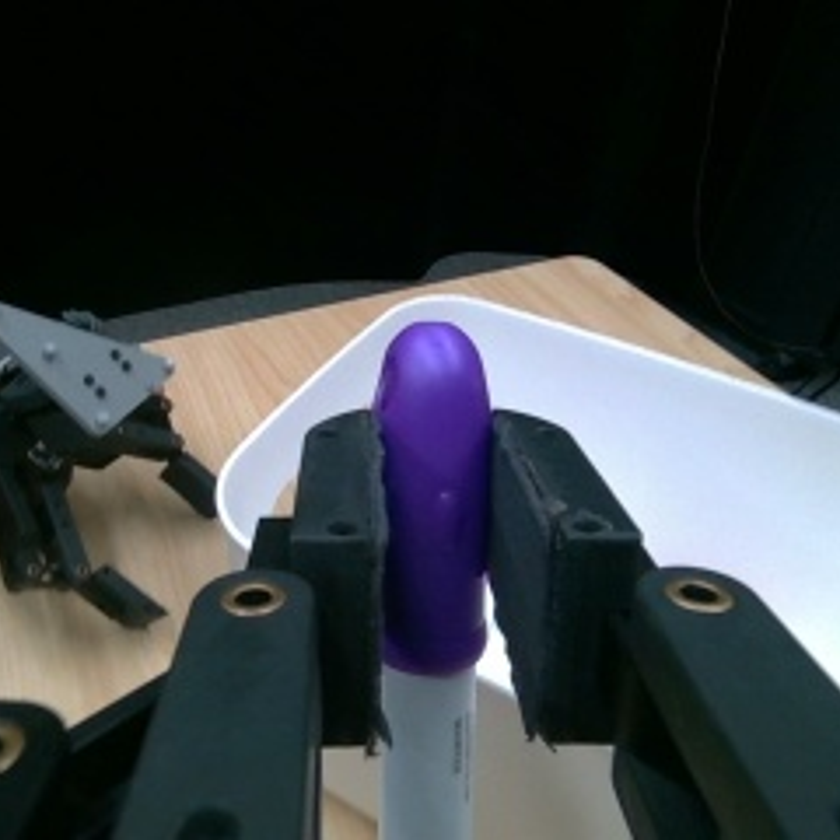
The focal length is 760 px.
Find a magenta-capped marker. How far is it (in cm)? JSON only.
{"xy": [428, 390], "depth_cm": 9.8}
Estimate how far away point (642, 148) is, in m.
1.621
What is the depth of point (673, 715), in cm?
6.2
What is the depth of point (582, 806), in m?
0.215
